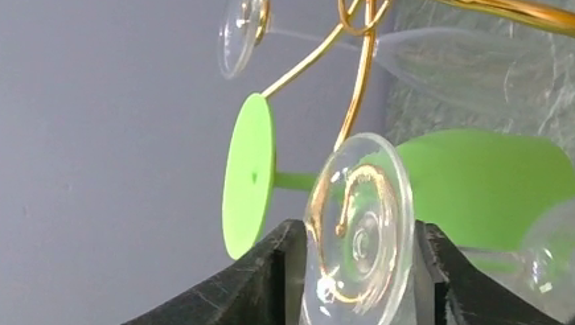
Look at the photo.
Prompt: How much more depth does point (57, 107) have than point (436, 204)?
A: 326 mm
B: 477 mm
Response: B

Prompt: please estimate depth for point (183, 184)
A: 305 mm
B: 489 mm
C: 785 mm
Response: C

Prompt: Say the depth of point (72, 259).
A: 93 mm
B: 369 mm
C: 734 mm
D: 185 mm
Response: C

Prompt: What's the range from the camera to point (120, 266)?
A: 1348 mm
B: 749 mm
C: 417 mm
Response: B

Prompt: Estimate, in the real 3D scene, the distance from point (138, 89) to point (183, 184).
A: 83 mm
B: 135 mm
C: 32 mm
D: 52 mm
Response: B

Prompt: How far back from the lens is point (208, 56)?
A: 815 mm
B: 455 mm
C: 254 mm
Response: A

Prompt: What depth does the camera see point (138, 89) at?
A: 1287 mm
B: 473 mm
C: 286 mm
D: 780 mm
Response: D

